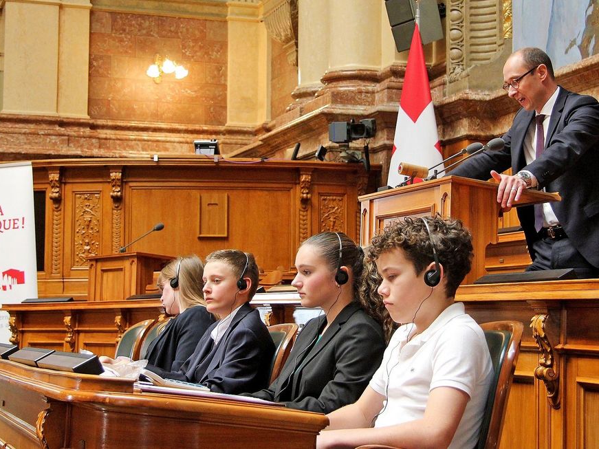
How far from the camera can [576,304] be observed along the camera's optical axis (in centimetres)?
273

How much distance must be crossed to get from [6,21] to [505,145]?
10084 mm

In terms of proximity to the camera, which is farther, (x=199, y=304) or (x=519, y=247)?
(x=519, y=247)

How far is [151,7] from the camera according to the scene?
13.0m

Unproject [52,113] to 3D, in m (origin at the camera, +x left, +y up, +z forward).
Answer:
(3.36, 1.51, 11.99)

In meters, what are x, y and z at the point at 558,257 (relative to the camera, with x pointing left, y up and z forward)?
(-1.00, -0.13, 3.41)

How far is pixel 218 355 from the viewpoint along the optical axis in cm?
345

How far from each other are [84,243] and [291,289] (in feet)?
16.7

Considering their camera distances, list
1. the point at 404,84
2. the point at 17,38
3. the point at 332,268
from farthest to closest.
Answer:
the point at 17,38 → the point at 404,84 → the point at 332,268

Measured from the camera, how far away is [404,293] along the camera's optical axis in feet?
7.36

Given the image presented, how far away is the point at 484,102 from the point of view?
7683mm

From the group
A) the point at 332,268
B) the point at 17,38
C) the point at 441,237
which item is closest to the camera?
the point at 441,237

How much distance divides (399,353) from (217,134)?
1087 cm

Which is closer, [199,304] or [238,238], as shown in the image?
[199,304]

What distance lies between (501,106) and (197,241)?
11.4 ft

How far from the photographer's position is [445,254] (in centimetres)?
226

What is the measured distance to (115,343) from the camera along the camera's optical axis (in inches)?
267

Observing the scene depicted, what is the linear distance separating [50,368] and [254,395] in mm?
979

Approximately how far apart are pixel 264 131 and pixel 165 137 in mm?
1432

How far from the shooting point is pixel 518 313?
2.96 m

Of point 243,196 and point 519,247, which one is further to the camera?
point 243,196

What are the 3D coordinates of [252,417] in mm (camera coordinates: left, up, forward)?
(96, -391, 1785)

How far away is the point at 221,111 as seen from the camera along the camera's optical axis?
43.1ft
